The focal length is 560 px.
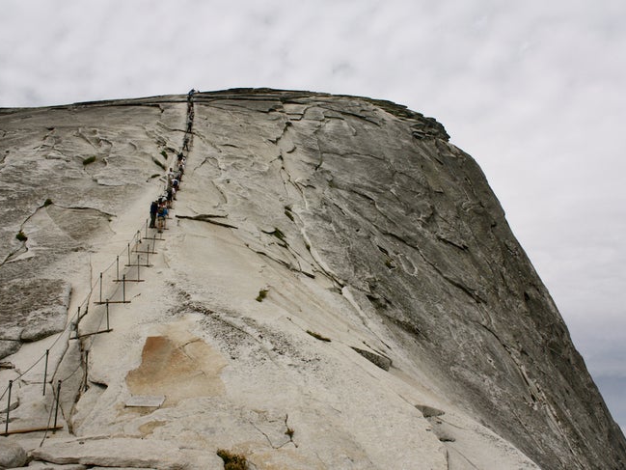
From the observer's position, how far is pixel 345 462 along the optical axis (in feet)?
31.7

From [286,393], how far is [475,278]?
797 inches

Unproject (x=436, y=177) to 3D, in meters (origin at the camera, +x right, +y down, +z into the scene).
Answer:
(8.27, -3.88, 37.59)

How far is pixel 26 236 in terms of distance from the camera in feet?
63.3

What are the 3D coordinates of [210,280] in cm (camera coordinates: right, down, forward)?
(-286, 127, 1585)

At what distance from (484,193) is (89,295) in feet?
105

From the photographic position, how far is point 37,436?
10208mm

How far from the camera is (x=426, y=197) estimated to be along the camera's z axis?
34.3 m

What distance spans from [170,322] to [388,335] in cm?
889

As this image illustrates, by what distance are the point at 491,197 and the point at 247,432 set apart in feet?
115

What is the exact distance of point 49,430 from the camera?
10.4 m

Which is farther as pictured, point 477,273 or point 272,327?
point 477,273

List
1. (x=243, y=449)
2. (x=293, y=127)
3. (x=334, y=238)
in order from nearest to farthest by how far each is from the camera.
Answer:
(x=243, y=449) < (x=334, y=238) < (x=293, y=127)

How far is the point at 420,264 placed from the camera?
2750 cm

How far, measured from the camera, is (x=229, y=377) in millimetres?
11490

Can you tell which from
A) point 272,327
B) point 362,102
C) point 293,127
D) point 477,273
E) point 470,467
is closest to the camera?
point 470,467

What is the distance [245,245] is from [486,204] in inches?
941

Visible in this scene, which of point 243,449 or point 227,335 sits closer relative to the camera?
point 243,449

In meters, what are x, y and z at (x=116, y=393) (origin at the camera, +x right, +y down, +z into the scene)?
(-3.86, 3.11, 11.14)

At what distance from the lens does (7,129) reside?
3130cm

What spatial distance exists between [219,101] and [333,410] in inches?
1526

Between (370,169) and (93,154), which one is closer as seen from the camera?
(93,154)

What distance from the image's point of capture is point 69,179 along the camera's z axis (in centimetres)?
2498
